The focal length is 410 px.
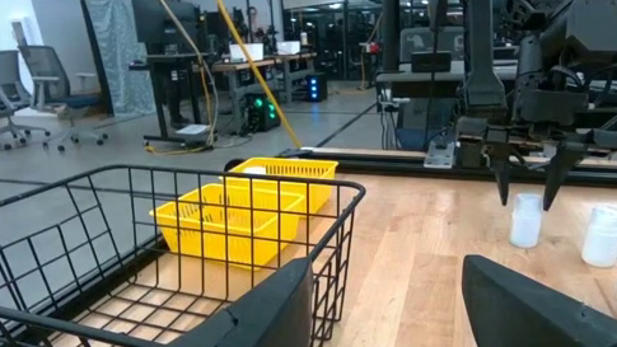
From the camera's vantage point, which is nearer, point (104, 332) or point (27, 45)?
point (104, 332)

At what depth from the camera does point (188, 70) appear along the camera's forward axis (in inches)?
164.10

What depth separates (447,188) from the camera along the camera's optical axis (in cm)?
69.2

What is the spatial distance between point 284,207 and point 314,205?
55 millimetres

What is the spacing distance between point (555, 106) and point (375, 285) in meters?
0.266

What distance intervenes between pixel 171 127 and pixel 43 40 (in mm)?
1893

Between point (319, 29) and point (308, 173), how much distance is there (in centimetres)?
490.4

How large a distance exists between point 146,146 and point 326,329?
4120 mm

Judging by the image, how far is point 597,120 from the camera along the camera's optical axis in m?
1.002

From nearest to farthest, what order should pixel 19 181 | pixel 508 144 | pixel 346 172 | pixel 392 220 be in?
pixel 508 144
pixel 392 220
pixel 346 172
pixel 19 181

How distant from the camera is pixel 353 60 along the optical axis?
5277 mm

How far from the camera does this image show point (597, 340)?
0.056m

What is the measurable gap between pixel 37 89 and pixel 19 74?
0.962 ft

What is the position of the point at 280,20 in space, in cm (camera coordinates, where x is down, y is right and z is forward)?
(-188.4, -32.8, 525.8)

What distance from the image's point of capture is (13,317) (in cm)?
25.0

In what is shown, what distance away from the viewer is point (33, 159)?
13.012 feet

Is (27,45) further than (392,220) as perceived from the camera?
Yes

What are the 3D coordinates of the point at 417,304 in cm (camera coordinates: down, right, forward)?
(13.1, 10.9, 39.6)

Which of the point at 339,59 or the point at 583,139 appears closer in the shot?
the point at 583,139

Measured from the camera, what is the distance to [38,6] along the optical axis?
16.231ft

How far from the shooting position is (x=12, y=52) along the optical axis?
4.824 metres

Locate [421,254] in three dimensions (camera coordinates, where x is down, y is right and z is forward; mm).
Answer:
(99, 138, 485)

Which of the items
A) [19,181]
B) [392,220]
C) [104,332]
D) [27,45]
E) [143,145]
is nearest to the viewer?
[104,332]
